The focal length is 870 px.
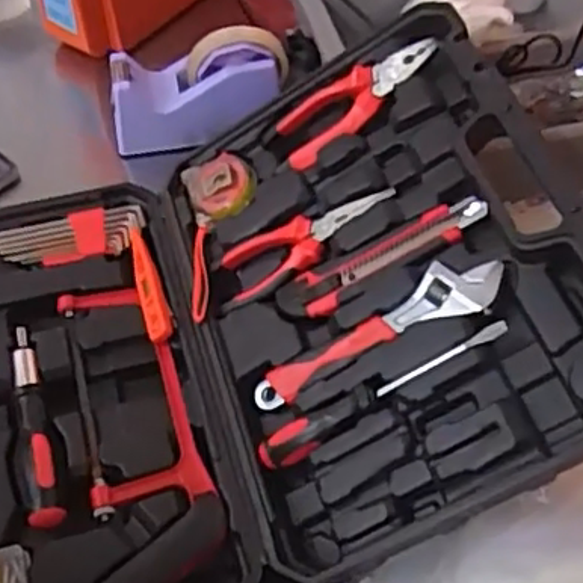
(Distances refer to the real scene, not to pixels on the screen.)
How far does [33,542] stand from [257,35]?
456 mm

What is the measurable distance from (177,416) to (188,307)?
85 mm

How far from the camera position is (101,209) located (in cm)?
73.1

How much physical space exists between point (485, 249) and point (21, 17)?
608mm

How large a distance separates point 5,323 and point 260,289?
7.88 inches

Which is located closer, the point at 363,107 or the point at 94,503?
the point at 94,503

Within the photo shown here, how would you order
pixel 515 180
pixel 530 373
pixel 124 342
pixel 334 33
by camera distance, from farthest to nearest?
pixel 334 33
pixel 515 180
pixel 124 342
pixel 530 373

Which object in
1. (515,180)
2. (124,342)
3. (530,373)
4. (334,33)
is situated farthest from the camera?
(334,33)

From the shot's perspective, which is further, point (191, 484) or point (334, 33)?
point (334, 33)

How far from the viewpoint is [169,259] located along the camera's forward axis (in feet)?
2.291

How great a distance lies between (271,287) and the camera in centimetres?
65.1

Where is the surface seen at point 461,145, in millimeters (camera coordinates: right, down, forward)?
(120, -103, 615)

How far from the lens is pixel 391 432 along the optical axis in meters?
0.555

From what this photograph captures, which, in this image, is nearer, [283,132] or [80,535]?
[80,535]

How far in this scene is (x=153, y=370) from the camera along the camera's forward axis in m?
0.657

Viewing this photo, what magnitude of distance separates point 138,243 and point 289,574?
0.296 metres

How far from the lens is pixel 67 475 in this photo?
59.1 centimetres

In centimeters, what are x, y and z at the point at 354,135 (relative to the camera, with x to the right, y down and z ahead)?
(4.8, -12.1, 67.3)

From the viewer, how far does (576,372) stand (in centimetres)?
52.2

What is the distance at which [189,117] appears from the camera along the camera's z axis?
0.789m

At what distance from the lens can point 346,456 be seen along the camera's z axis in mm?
563

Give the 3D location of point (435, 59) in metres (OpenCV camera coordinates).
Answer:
(0.110, -0.177, 0.667)

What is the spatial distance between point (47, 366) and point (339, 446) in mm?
227
